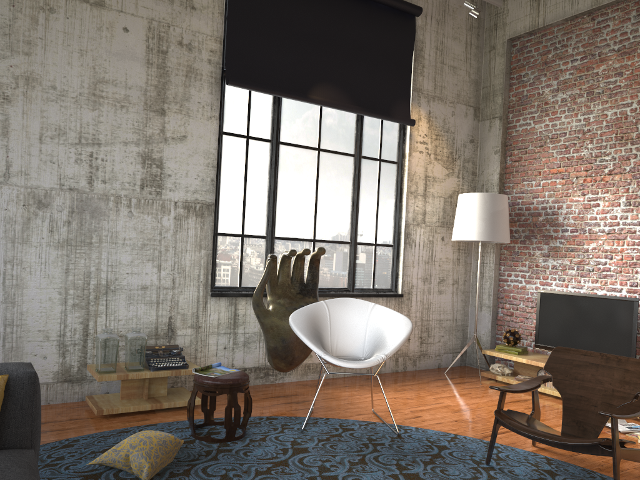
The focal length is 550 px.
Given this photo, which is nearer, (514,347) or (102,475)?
(102,475)

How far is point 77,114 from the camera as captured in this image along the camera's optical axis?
15.8 feet

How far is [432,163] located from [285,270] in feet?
9.00

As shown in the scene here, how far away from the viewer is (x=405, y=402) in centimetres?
546

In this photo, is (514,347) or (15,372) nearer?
(15,372)

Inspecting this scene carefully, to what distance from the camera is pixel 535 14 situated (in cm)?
688

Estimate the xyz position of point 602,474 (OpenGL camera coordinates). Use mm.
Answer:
(1953, -1496, -3834)

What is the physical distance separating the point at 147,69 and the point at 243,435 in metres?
3.39

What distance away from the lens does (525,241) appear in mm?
6987

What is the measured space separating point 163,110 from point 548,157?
454 cm

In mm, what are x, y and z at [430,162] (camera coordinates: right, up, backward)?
(1412, 1217, -7091)

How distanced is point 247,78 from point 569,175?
3.87 meters

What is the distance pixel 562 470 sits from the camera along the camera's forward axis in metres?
3.86

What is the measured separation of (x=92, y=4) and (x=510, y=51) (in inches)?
202

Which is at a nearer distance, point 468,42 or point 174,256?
point 174,256

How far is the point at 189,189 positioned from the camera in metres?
5.39

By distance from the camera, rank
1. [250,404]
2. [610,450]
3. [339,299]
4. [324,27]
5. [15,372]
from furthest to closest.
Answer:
[324,27] → [339,299] → [250,404] → [610,450] → [15,372]

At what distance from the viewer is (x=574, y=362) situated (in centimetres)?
423

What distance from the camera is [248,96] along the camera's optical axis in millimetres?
5806

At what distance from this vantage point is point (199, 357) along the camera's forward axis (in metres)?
5.51

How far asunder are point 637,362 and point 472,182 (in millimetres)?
3997

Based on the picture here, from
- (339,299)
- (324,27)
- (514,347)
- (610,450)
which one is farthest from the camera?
(514,347)

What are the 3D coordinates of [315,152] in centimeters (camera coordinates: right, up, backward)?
(-5, 119, -629)
